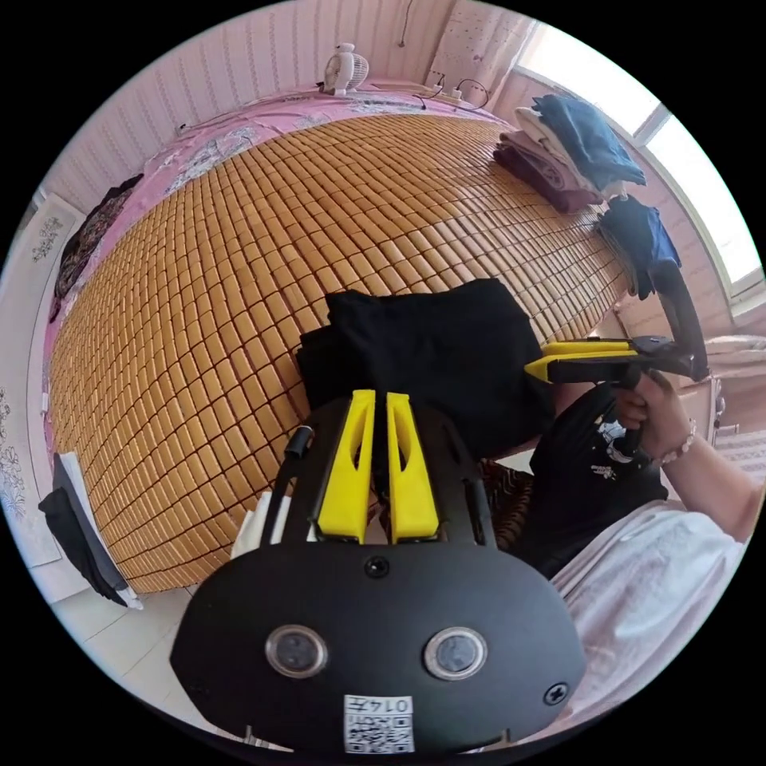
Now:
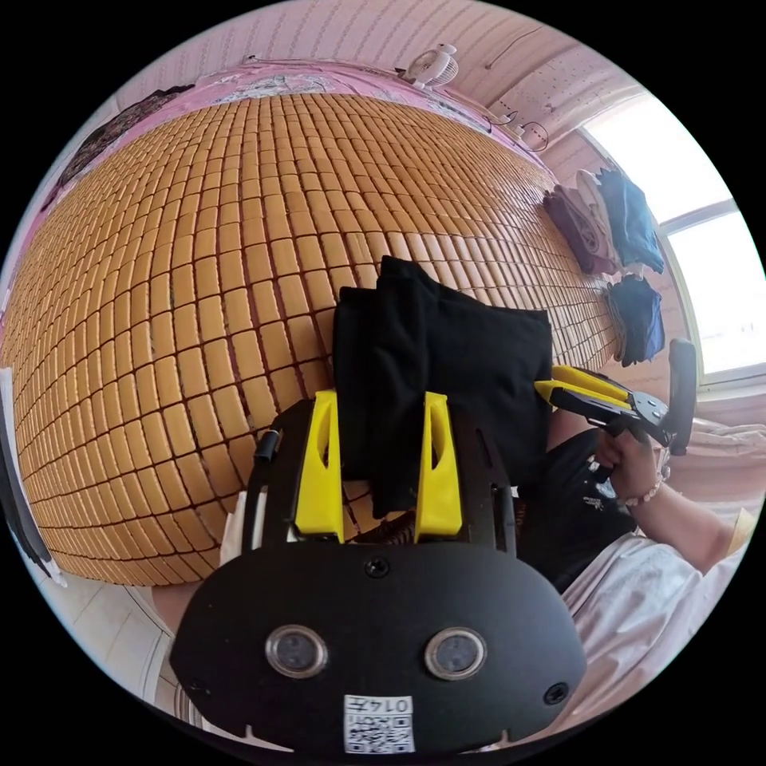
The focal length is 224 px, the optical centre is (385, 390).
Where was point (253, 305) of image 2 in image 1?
[235, 368]
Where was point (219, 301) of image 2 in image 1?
[213, 372]
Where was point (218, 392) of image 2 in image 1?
[227, 432]
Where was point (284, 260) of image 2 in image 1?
[246, 330]
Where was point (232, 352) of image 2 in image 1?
[230, 403]
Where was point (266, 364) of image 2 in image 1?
[250, 405]
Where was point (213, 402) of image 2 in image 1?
[226, 438]
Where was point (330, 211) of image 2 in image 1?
[270, 273]
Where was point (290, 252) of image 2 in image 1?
[248, 322]
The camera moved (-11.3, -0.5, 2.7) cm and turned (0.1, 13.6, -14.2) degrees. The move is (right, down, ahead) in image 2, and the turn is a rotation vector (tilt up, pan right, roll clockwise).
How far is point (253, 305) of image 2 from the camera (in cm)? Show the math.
In image 1: (235, 368)
Lens distortion: too large to triangulate
Estimated depth ≈ 16.7 cm
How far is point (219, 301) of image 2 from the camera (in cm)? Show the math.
In image 1: (213, 372)
Lens distortion: too large to triangulate
Estimated depth ≈ 15.4 cm
